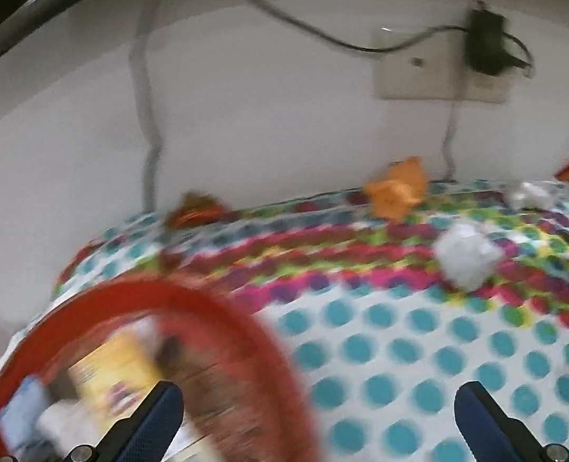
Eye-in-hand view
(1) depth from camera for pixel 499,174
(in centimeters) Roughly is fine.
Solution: 38
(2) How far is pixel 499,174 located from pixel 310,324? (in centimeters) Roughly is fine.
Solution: 35
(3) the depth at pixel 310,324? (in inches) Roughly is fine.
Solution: 10
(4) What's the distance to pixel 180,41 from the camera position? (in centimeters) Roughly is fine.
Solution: 28
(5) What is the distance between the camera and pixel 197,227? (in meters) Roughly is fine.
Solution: 0.38
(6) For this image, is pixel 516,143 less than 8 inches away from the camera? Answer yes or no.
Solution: no
